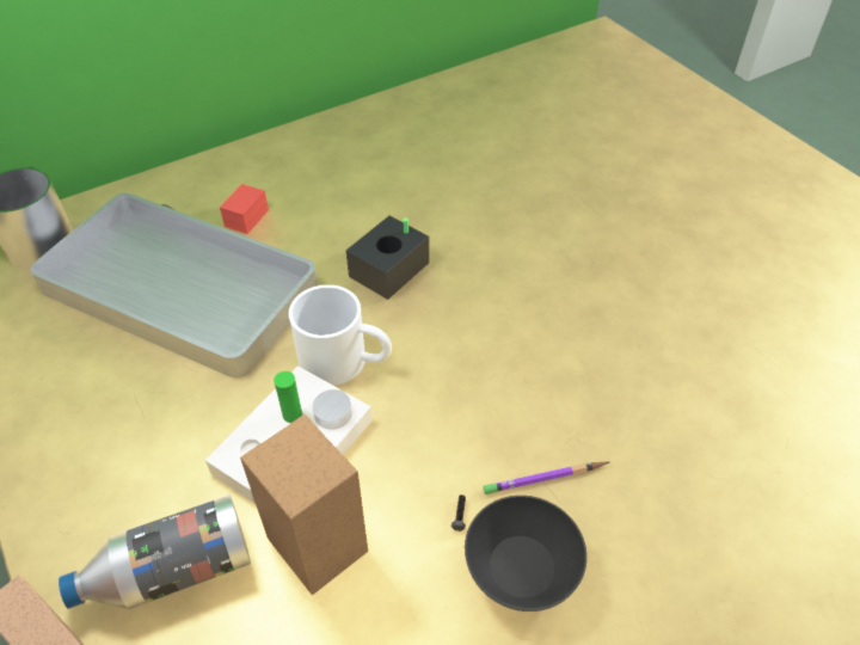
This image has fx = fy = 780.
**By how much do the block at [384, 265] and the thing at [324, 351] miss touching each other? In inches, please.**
~3 inches

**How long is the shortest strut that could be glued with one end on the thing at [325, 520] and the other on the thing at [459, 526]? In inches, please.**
~3 inches

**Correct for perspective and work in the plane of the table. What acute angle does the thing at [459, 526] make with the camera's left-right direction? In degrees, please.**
~82 degrees

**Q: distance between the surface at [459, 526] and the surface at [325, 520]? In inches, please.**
~6 inches

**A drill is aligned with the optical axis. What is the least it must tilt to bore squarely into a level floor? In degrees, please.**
~42 degrees

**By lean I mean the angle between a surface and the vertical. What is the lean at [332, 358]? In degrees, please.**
~0 degrees

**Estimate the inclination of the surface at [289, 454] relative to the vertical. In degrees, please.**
~90 degrees

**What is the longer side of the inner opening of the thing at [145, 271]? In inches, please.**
~12 inches

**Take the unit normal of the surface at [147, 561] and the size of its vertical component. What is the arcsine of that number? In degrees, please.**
~61 degrees

